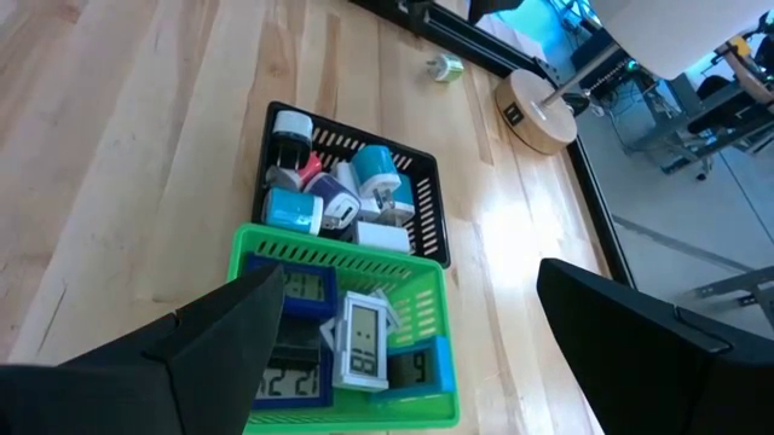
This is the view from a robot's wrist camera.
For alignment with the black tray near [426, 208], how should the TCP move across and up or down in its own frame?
right: 1.0 inches, down: 2.3 inches

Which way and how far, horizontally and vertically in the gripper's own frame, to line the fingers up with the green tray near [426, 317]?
right: 0.8 inches, down: 4.6 inches

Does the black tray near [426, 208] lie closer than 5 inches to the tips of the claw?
no

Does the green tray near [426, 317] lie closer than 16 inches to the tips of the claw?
yes

